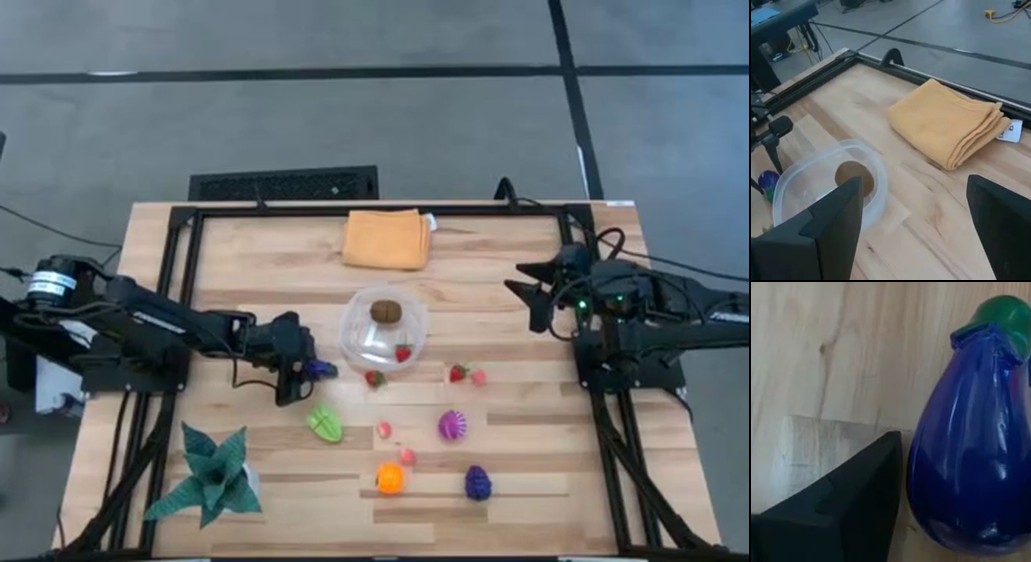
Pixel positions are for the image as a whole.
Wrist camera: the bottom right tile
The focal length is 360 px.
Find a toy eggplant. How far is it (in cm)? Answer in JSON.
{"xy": [976, 456], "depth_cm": 8.5}
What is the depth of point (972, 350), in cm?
9.5
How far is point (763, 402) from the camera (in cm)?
11.5
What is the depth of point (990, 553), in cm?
8.7
